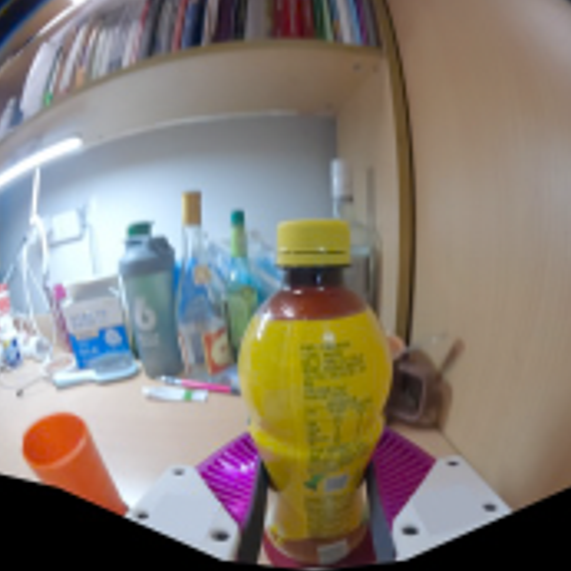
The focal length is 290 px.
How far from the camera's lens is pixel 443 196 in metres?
0.247

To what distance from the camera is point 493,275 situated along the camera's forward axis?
7.52 inches

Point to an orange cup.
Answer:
[70,457]

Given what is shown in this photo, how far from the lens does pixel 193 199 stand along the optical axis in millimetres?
368

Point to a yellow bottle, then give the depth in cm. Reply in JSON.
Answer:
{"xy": [318, 404], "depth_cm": 8.0}

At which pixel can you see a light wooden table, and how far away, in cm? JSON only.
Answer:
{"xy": [143, 437], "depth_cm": 27.4}

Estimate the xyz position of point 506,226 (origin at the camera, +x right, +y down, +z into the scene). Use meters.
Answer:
(0.167, -0.050, 0.170)

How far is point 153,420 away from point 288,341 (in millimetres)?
322

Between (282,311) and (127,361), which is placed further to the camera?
(127,361)

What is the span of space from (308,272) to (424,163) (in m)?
0.265

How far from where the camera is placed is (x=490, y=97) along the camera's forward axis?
0.150 metres

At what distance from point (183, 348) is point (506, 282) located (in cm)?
40.6

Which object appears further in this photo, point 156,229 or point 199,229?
point 156,229

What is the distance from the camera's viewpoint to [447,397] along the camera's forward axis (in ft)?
0.832

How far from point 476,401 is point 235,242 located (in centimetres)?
38.0

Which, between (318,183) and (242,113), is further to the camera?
(318,183)

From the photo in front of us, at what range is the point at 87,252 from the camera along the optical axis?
0.632 meters

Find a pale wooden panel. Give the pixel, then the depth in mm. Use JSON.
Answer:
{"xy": [523, 206], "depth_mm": 149}

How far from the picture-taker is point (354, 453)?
86 millimetres

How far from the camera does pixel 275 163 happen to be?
653mm

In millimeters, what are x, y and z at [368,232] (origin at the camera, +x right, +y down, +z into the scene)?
(110, -73, 374)

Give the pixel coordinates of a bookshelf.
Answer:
(209, 24)
